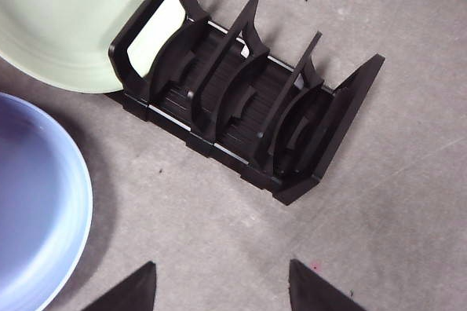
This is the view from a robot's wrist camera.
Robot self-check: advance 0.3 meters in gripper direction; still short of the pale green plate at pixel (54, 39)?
No
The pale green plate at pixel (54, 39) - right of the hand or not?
No
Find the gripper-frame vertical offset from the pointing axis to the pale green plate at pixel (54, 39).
Up 0.079 meters
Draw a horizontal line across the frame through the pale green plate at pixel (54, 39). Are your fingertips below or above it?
Below
